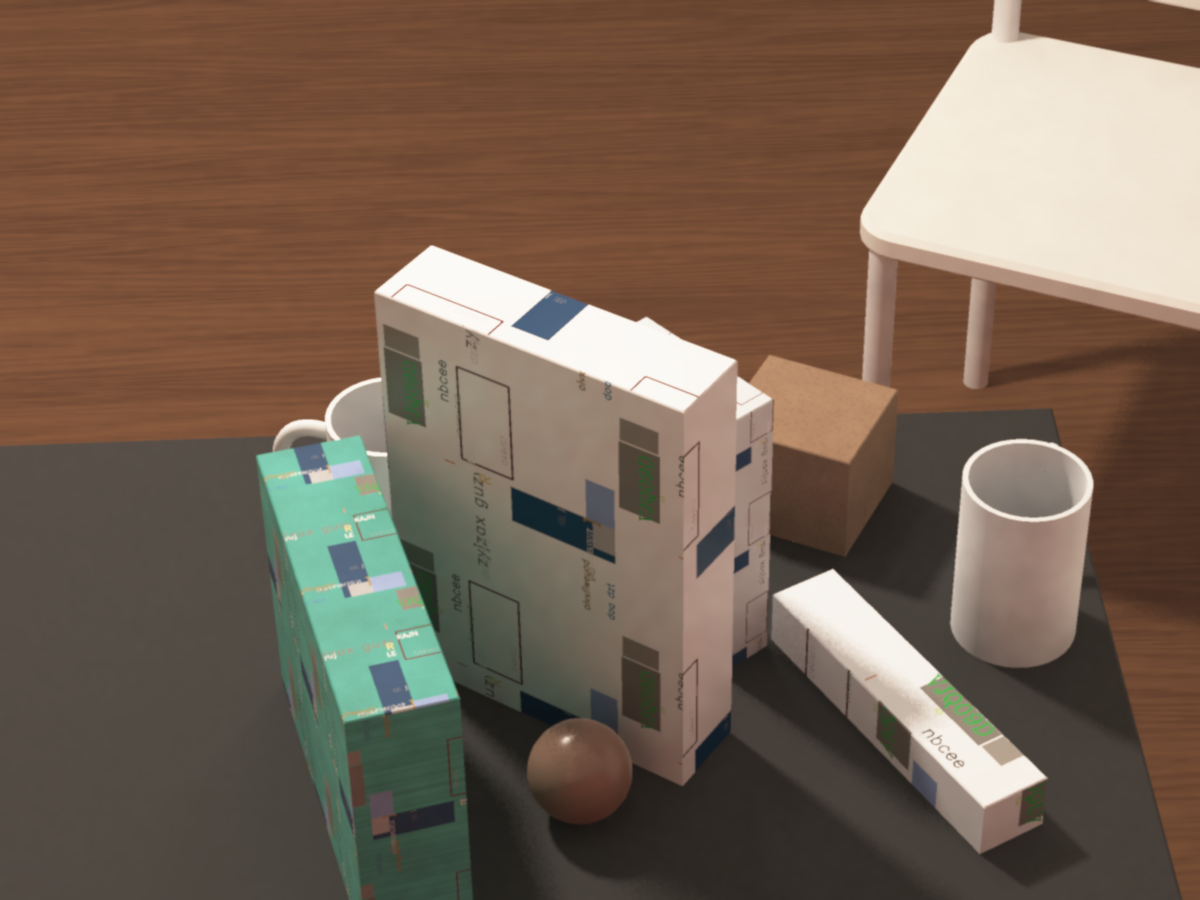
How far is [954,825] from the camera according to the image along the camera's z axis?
5.021ft

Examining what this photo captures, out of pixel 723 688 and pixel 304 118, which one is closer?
pixel 723 688

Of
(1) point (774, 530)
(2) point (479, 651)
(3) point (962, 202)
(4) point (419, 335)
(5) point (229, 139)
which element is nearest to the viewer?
(4) point (419, 335)

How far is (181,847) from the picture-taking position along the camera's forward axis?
153.0 centimetres

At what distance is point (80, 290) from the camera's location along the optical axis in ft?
11.35

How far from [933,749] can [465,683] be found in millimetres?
275

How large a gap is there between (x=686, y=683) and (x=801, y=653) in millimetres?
128

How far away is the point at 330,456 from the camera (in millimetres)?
1519

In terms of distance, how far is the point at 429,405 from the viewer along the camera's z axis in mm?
1505

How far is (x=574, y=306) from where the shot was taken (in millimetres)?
1466

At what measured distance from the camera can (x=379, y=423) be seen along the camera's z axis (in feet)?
5.65

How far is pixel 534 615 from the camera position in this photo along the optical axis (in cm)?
155.1

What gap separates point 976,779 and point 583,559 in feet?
0.79

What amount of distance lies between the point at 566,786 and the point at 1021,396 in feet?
6.07

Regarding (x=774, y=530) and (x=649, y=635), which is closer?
(x=649, y=635)

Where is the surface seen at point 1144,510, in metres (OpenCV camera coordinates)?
(0.596, 0.066, 3.104)

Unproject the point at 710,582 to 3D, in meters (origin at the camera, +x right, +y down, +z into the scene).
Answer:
(0.058, 0.070, 1.495)

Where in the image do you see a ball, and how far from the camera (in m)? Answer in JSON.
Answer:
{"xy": [579, 771], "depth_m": 1.502}
